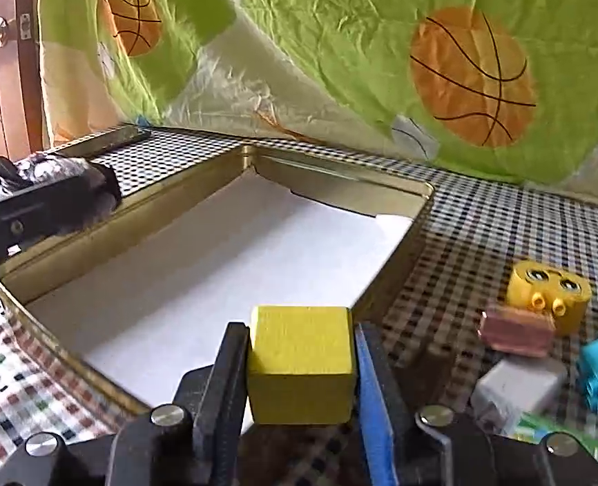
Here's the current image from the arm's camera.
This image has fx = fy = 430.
Between the spot at pixel (x=258, y=233) and the spot at pixel (x=399, y=305), the one closer to the camera is the spot at pixel (x=399, y=305).
Looking at the spot at pixel (x=413, y=56) and the spot at pixel (x=29, y=29), what sits nearer the lens is the spot at pixel (x=413, y=56).
Depth comparison of the spot at pixel (x=39, y=3) and the spot at pixel (x=76, y=272): the farther is the spot at pixel (x=39, y=3).
The distance of the spot at pixel (x=258, y=233) from the spot at pixel (x=413, y=56) is about 28.1 cm.
